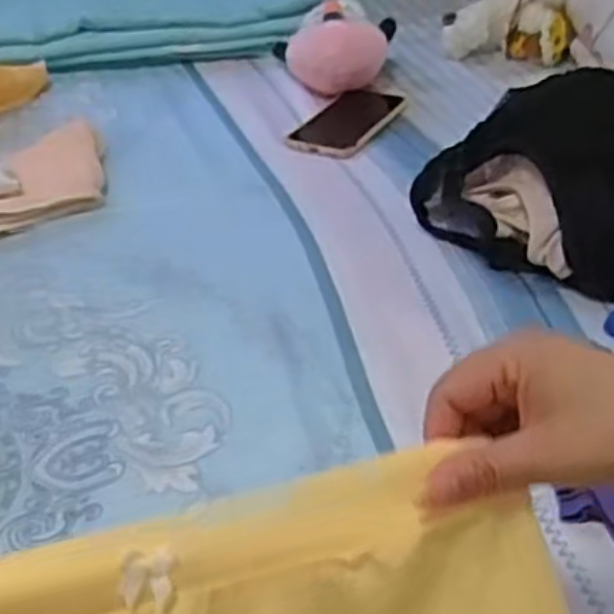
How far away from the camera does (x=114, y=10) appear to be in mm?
1134

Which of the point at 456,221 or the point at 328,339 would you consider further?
the point at 456,221

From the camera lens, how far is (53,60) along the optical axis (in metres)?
1.102

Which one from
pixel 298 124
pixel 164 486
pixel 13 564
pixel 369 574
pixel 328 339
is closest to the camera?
pixel 13 564

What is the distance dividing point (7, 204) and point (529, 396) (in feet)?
2.065

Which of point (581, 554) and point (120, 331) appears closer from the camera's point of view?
point (581, 554)

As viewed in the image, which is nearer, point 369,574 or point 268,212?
point 369,574

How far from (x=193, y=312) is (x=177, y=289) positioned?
0.032 meters

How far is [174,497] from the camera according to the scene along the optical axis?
1.899 feet

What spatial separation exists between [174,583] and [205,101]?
0.761 metres

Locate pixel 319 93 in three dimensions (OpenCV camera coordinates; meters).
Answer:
(0.017, -0.241, 1.048)

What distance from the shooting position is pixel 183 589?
329 mm

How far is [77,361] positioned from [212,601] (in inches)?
15.01

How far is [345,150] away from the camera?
0.943 metres

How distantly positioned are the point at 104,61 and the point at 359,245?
0.492 metres

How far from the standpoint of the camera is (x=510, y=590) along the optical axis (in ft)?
1.176

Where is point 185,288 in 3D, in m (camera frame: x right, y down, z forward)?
(-0.094, -0.014, 0.744)

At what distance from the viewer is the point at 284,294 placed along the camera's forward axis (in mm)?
731

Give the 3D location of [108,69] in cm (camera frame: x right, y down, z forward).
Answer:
(-22.6, -27.6, 111.7)

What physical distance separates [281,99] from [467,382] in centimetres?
73.4

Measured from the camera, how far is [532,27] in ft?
3.484

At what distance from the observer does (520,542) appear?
0.358 meters

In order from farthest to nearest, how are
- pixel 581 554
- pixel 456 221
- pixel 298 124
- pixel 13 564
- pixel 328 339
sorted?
1. pixel 298 124
2. pixel 456 221
3. pixel 328 339
4. pixel 581 554
5. pixel 13 564
